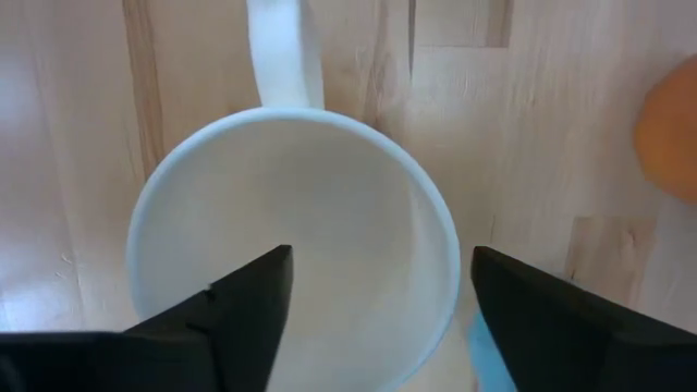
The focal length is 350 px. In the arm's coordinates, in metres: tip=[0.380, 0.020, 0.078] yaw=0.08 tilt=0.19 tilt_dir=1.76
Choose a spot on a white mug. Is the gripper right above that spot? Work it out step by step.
White mug: pixel (344, 211)
Where the gripper would land: (375, 218)
Gap right in the picture ≈ -0.015 m
Gap up in the picture ≈ 0.003 m
Picture right, in the arm's axes = (cos(yaw), sin(yaw)) = (cos(0.08), sin(0.08)) = (0.997, 0.080)
Picture up, in the arm's axes = (-sin(yaw), cos(yaw)) = (-0.080, 0.997)
Move = gap right × picture right + gap up × picture up = -0.015 × (0.997, 0.080) + 0.003 × (-0.080, 0.997) = (-0.015, 0.002) m
Goal = tip + move = (0.380, 0.020) + (-0.015, 0.002) = (0.365, 0.022) m
Length of the move = √((-0.015)² + 0.002²) = 0.015 m
Lined up (within 0.02 m)? 0.015 < 0.02, so yes
